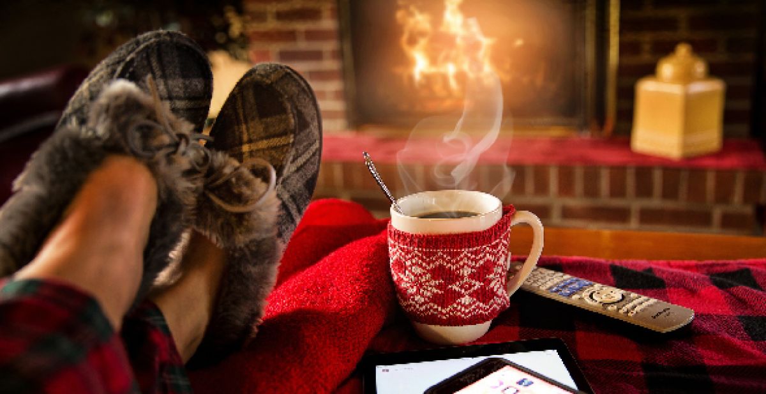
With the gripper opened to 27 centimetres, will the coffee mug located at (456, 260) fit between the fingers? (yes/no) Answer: yes
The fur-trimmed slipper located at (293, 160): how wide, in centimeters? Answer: 9 centimetres
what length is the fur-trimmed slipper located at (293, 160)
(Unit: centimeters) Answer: 26 centimetres
